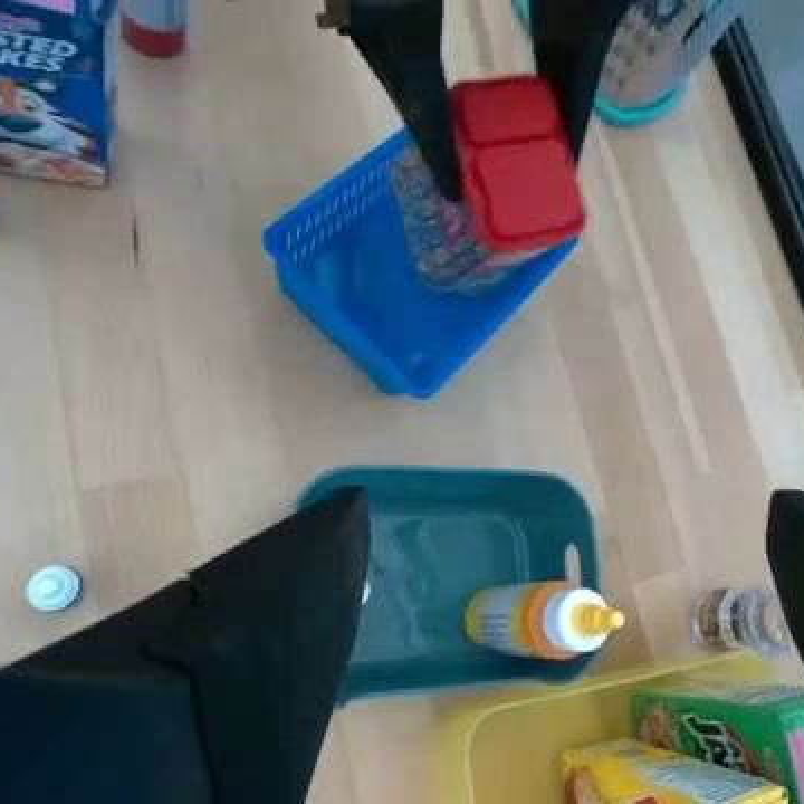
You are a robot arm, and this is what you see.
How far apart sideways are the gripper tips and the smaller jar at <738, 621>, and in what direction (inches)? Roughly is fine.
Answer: right: 5 in
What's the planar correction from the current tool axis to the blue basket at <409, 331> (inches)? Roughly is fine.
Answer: left: 3 in, then down: 2 in
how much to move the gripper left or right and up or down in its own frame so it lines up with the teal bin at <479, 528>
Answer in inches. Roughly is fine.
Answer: left: 1 in, then down: 6 in
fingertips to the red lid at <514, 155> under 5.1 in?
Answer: no
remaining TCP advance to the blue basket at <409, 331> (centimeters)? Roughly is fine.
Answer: 32 cm
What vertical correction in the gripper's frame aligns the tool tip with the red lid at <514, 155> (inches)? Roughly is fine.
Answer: up: 2 in
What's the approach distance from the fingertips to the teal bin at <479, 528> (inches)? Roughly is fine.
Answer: 10 in
